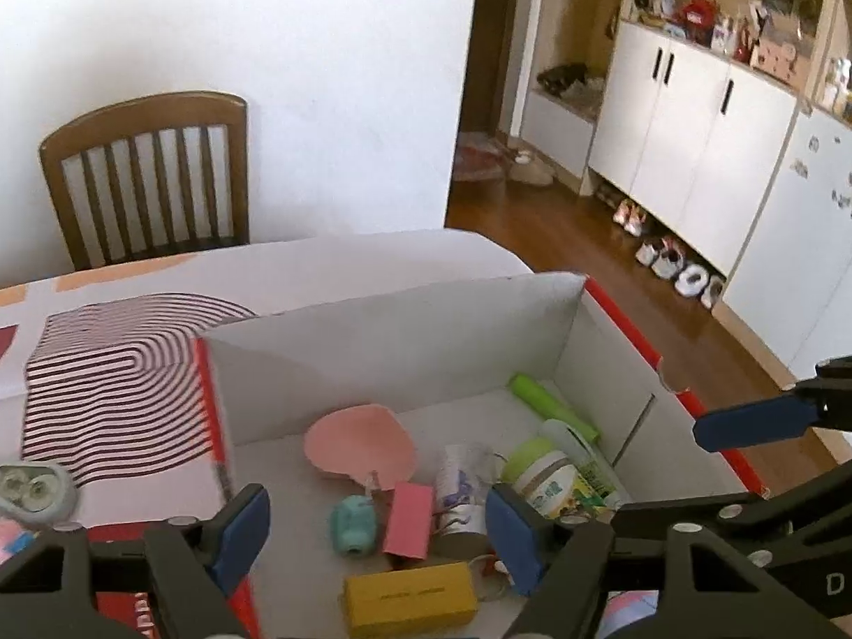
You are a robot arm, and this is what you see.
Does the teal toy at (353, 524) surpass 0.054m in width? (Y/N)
N
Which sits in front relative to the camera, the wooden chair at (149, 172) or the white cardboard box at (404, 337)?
The white cardboard box, I think.
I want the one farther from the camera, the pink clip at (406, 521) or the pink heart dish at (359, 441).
the pink heart dish
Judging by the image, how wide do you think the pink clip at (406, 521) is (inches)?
It's about 1.0in across.
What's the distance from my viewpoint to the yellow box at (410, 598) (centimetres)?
26.1cm from the camera.
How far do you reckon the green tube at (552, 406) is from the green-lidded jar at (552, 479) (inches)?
roughly 3.8in
